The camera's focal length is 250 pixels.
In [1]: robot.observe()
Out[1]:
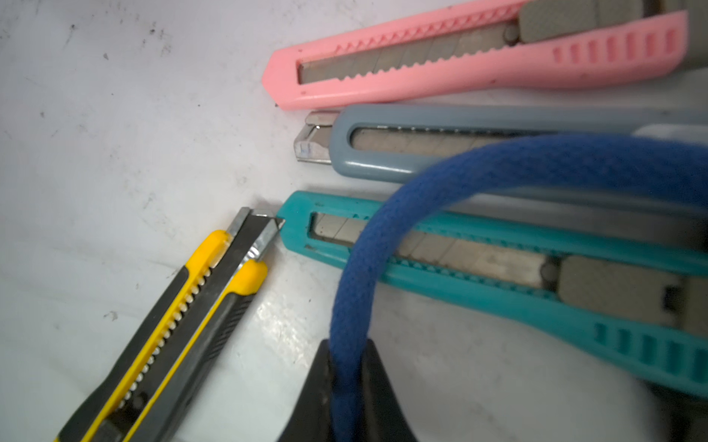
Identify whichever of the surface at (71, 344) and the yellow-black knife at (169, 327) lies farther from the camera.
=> the surface at (71, 344)
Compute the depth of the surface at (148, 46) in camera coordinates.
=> 11.9 cm
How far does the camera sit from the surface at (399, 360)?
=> 9.9 cm
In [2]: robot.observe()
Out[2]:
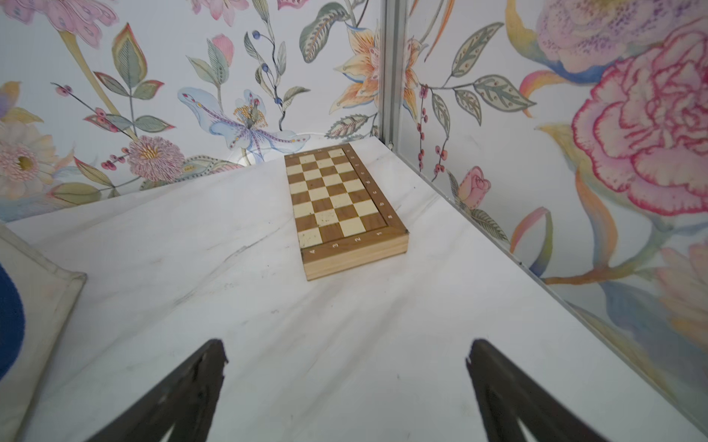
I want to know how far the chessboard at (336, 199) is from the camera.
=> 34.6 cm
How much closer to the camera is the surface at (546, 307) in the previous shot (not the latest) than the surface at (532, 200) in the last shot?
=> 24.9 cm
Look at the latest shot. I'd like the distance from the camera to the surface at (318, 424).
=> 19.3 cm
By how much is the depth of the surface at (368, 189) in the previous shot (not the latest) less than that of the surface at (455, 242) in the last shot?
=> 21.9 cm
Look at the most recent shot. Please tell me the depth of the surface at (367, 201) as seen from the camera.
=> 33.7 cm
